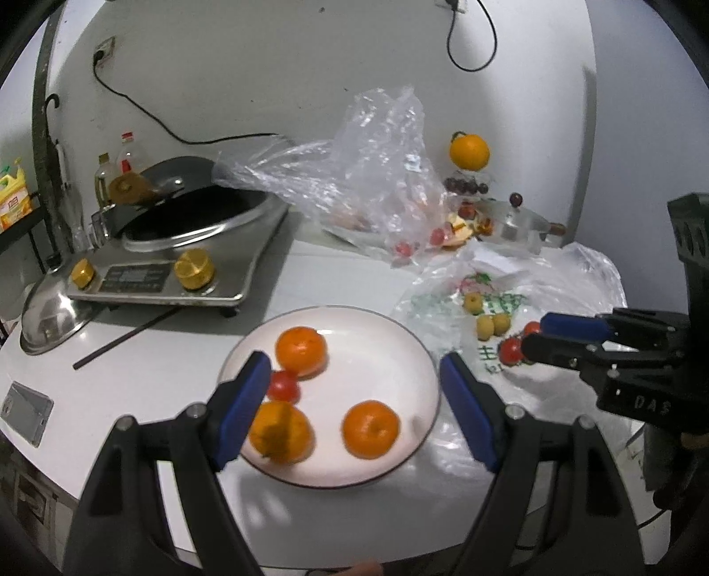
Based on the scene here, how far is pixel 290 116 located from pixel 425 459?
2.256 feet

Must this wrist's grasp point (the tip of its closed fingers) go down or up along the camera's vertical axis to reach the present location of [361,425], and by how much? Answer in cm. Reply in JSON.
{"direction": "down", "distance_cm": 5.4}

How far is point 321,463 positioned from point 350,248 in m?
0.346

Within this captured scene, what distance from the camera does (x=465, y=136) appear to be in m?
0.517

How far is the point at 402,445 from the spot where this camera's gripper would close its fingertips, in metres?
0.088

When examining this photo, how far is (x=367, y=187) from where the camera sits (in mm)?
374

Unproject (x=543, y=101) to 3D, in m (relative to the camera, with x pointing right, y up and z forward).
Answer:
(0.593, 0.570, 0.529)

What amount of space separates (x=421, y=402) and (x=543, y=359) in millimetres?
99

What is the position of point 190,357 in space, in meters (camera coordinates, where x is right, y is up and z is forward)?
(-0.174, -0.077, 0.248)

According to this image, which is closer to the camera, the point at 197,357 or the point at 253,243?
the point at 197,357

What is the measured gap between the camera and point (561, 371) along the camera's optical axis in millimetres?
224

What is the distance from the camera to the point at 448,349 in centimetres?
26.5

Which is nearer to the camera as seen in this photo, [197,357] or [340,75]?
[197,357]

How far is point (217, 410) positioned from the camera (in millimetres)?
73

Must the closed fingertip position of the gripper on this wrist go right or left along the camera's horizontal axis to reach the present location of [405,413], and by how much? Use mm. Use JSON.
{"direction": "right", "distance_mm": 42}

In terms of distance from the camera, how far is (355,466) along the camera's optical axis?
6.00 inches

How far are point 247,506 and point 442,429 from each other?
0.528 ft

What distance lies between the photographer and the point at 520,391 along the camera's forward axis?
21.3cm

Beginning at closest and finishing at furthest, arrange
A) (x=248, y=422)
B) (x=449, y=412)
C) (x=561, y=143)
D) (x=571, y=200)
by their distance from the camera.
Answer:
1. (x=248, y=422)
2. (x=449, y=412)
3. (x=561, y=143)
4. (x=571, y=200)

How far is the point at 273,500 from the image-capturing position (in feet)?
0.456

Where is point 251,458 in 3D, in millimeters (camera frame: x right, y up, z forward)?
(-65, -112, 141)

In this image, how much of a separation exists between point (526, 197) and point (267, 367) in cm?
90.5

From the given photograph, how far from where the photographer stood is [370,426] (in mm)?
156

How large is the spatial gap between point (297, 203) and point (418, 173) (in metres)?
0.200

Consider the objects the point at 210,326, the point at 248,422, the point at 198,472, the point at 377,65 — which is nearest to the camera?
the point at 198,472

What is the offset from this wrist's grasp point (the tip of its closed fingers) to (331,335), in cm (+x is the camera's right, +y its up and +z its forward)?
(-2.1, -1.4, 13.4)

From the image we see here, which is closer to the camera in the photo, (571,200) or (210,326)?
(210,326)
